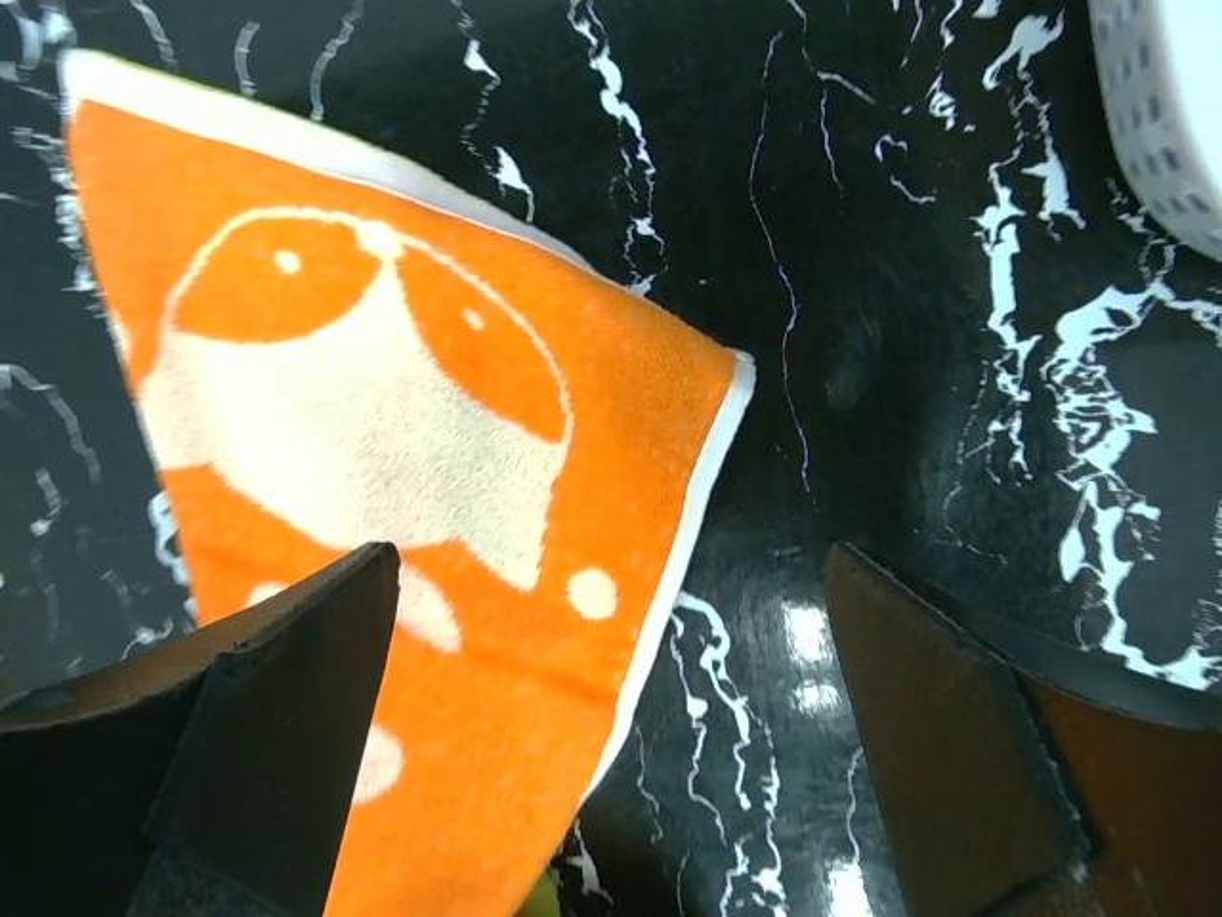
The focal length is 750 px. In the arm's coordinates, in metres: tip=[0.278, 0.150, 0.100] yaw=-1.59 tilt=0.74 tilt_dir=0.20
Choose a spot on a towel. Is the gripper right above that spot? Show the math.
Towel: at (367, 358)
Going straight down, the gripper lands at: (668, 486)
Error right in the picture ≈ -0.098 m
Error up in the picture ≈ 0.040 m
Picture right, in the arm's axes = (cos(yaw), sin(yaw)) = (cos(-1.59), sin(-1.59)) = (-0.019, -1.000)
Picture up, in the arm's axes = (-sin(yaw), cos(yaw)) = (1.000, -0.019)
Move = error right × picture right + error up × picture up = -0.098 × (-0.019, -1.000) + 0.040 × (1.000, -0.019) = (0.042, 0.097) m
Goal = tip + move = (0.278, 0.150) + (0.042, 0.097) = (0.320, 0.247) m
Length of the move = √(0.042² + 0.097²) = 0.106 m
Lined up (within 0.02 m)? 0.106 ≥ 0.02, so no
